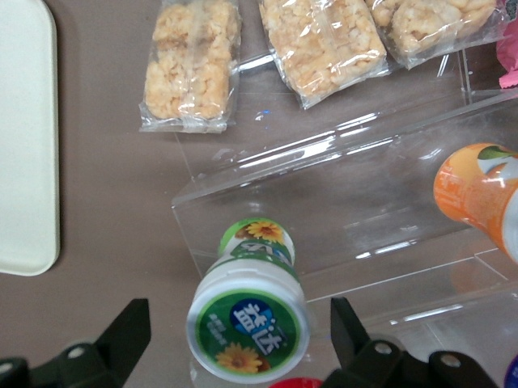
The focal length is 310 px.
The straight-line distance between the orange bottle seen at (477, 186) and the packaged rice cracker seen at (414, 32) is 11cm.
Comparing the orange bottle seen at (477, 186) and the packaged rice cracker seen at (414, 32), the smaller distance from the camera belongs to the orange bottle.
